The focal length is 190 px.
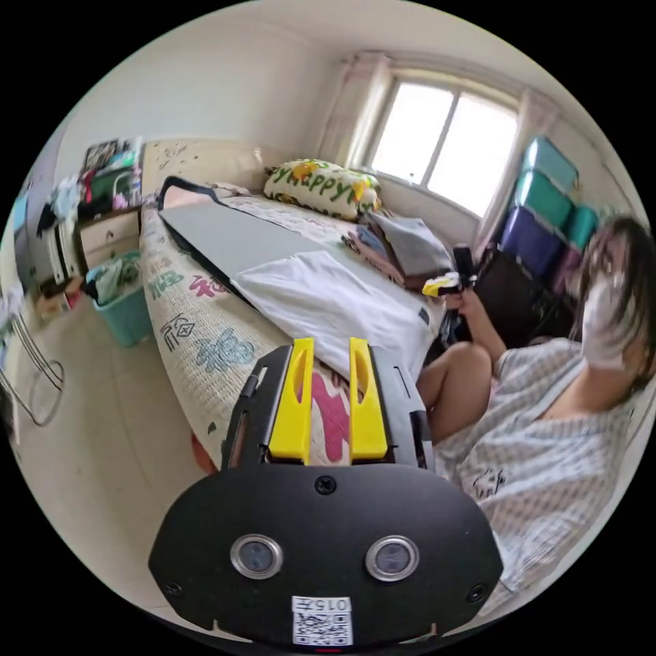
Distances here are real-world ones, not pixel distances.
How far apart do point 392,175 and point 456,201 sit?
0.722 meters

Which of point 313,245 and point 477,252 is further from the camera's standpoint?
point 477,252

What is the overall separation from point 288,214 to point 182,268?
3.217 feet

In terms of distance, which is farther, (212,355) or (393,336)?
(393,336)

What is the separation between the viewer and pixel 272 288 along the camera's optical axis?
35.0cm

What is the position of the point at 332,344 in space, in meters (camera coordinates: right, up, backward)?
(0.002, -0.016, -0.317)

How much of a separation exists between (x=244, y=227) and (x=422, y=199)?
1.689 m

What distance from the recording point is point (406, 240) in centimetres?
69.1

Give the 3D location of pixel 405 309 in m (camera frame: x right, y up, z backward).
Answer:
(0.199, 0.065, -0.488)

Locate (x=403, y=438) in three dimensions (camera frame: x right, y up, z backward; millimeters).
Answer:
(27, -39, -63)

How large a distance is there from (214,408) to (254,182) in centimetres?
239.2

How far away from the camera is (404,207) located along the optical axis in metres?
1.572

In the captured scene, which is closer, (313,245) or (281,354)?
(281,354)

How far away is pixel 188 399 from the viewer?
0.220m

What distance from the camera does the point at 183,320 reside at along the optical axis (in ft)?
0.941

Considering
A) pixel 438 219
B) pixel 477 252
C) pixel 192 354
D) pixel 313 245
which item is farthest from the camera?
pixel 438 219

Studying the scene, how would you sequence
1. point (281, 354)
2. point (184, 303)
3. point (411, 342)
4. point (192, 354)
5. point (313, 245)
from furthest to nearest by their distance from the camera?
point (313, 245)
point (411, 342)
point (184, 303)
point (192, 354)
point (281, 354)

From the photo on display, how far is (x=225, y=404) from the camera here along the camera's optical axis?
8.30 inches

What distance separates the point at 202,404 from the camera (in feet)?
0.693

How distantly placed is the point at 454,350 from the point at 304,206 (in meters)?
1.722

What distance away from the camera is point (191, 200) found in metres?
0.971

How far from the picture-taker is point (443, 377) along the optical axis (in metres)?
0.541

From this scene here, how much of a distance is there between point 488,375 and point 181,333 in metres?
0.749
